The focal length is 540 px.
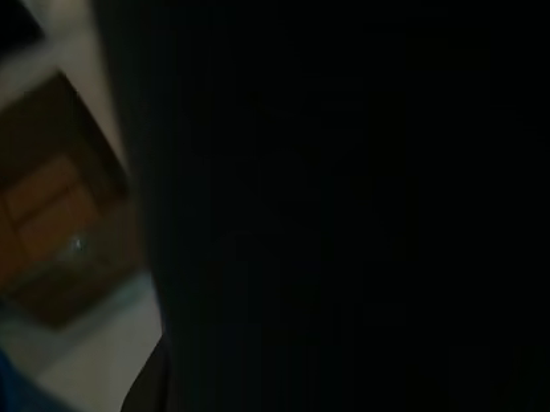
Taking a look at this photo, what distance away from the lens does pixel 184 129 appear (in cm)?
6.1

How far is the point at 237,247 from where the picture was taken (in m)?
0.06

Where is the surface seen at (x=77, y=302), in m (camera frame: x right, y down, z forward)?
(-0.357, 0.174, 0.932)

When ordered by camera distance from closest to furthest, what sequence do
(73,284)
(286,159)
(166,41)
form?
1. (286,159)
2. (166,41)
3. (73,284)

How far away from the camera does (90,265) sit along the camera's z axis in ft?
2.95

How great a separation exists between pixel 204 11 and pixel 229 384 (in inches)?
1.67

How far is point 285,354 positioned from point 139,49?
57 millimetres

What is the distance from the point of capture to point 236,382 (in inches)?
2.46

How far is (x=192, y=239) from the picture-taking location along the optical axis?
0.06 meters

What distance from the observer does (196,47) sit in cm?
6.2

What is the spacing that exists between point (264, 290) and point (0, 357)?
0.73 metres

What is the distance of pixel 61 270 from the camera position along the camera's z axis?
869 mm

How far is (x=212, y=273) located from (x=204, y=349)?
1.0 cm

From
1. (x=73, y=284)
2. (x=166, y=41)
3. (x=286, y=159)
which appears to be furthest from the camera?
(x=73, y=284)

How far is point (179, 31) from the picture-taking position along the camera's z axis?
0.08 meters

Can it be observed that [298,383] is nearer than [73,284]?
Yes

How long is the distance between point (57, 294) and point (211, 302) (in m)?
0.92

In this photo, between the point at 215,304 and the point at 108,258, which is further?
the point at 108,258

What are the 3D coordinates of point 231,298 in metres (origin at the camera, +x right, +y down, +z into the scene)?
(-0.005, 0.011, 0.061)

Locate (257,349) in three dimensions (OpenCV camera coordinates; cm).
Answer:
(-0.2, 1.6, 6.1)

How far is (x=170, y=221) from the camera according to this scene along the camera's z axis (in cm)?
6.4
